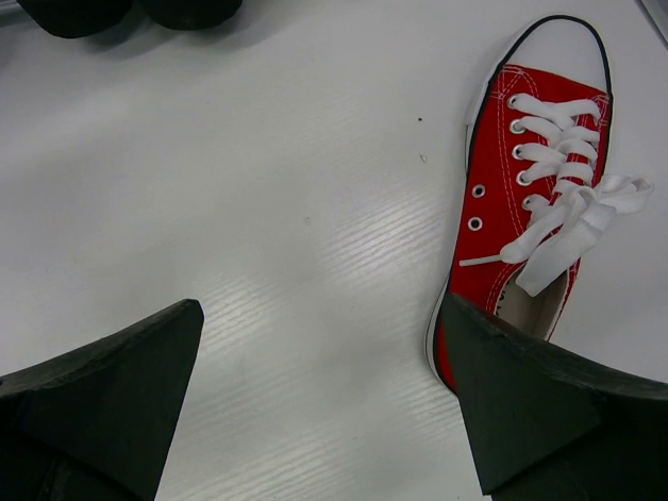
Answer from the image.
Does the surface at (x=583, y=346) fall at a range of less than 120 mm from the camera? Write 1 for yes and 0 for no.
0
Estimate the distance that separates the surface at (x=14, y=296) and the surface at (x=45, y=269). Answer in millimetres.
Best guess: 28 mm.
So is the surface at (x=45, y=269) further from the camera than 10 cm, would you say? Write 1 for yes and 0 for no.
1
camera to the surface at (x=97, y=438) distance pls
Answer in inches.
The depth is 3.3 in.
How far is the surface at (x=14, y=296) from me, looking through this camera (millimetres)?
It's 290 mm away.
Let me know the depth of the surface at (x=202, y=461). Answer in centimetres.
Close to 27.1 cm.
